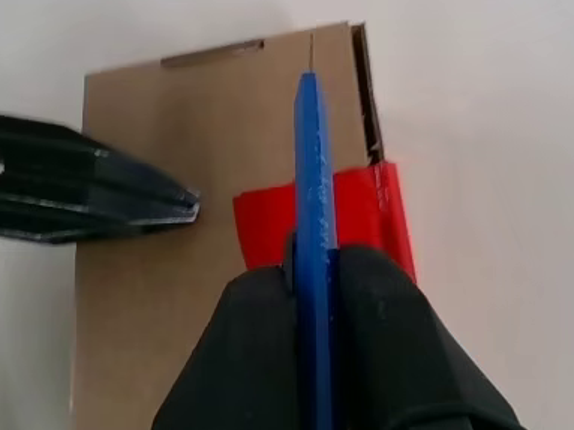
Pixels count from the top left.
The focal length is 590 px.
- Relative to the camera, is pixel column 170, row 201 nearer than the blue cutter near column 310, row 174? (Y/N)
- N
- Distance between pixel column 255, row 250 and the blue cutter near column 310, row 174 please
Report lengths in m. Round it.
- approx. 0.06 m
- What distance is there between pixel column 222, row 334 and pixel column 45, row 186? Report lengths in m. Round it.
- approx. 0.10 m
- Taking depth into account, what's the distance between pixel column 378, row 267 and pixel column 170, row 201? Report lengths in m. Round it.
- approx. 0.09 m
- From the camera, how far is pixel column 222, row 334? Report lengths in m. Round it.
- approx. 0.07 m
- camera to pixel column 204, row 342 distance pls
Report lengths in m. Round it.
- approx. 0.07 m
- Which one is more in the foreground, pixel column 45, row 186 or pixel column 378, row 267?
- pixel column 378, row 267
